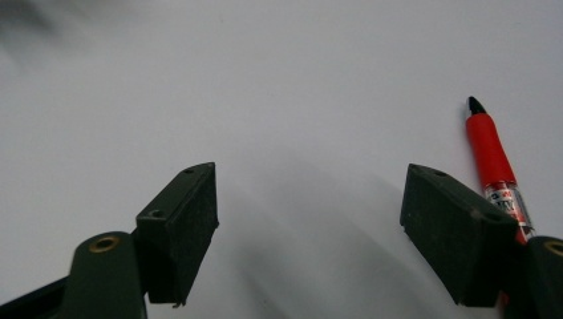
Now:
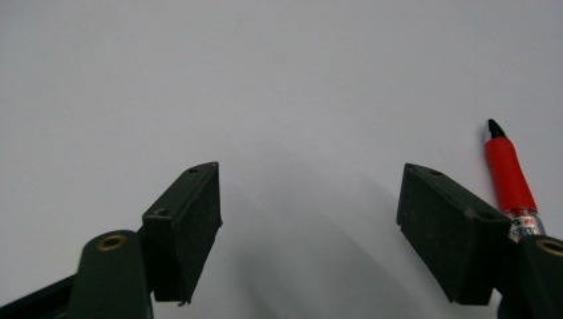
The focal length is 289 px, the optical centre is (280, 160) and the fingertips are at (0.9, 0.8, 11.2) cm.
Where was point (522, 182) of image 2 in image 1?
[502, 157]
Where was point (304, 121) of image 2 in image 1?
[291, 115]
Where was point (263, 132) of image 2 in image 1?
[250, 128]
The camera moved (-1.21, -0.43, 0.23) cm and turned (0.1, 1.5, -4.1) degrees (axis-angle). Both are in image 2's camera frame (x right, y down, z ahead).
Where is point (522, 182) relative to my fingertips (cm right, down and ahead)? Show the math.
In image 1: (502, 157)
Lens distortion: small
Without the rotation = (502, 157) rotated by (-0.1, -1.5, 4.1) degrees = (490, 173)
Shift in x = 490 − 522 = -32 px
Pixels from centre = 490 − 280 = 210 px
Depth = (focal length × move right − pixels from centre × move ahead) ÷ shift = (289 × (-1.21) − 210 × 0.23) ÷ (-32) = (-349.69 − 48.3) ÷ (-32) = -397.99 ÷ (-32) = 12.4 cm
Right of the camera = (x − centre x) × depth ÷ focal length = (522 − 280) × 12.4 ÷ 289 = 10.4 cm
Down from the camera = (y − centre y) × depth ÷ focal length = (182 − 160) × 12.4 ÷ 289 = 0.9 cm
Offset = (right, down, depth) − fingertips = (10.4, 0.9, 12.4) − (0.9, 0.8, 11.2) = (9.5, 0.1, 1.2) cm
Between the fingers? no
